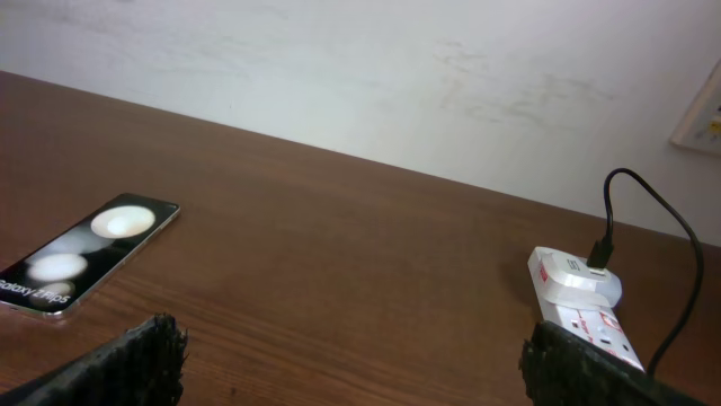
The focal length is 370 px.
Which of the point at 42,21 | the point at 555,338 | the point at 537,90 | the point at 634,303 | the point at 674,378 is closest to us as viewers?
the point at 555,338

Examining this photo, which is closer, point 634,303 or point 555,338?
point 555,338

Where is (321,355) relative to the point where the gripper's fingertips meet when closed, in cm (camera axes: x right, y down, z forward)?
(-2.7, 8.3, 18.5)

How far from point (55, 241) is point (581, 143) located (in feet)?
2.173

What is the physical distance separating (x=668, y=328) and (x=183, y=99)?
2.482 feet

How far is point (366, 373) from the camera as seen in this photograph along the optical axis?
27.3 cm

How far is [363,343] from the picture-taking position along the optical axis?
0.297 meters

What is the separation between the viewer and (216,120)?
650 millimetres

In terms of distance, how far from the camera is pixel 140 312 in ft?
0.936

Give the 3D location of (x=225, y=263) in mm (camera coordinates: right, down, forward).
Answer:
(-126, 59, 349)

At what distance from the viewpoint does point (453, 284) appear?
38.0cm

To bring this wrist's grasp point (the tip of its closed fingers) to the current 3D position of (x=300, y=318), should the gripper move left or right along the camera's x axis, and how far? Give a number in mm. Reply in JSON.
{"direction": "left", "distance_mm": 48}

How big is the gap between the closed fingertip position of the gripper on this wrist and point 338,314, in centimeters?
23.5

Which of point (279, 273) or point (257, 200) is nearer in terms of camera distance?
point (279, 273)

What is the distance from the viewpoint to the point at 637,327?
374 mm

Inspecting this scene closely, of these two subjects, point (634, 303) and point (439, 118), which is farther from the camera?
point (439, 118)

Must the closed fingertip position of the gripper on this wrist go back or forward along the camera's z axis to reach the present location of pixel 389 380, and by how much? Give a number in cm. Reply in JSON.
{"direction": "forward", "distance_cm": 17.7}

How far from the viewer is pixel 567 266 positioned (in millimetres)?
346

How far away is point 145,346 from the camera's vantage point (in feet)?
0.261

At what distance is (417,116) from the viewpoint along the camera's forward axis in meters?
0.578

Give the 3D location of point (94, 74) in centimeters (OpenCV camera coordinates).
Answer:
(-47.8, -23.0, 65.7)

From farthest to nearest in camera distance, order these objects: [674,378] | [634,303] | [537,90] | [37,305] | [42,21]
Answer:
1. [42,21]
2. [537,90]
3. [634,303]
4. [674,378]
5. [37,305]

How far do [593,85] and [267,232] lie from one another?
48.9 cm

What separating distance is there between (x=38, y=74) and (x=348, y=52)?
0.598 meters

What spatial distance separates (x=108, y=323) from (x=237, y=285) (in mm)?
98

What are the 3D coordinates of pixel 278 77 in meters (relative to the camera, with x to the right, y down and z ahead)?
(-0.127, -0.202, 0.593)

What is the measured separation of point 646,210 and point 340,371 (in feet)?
1.869
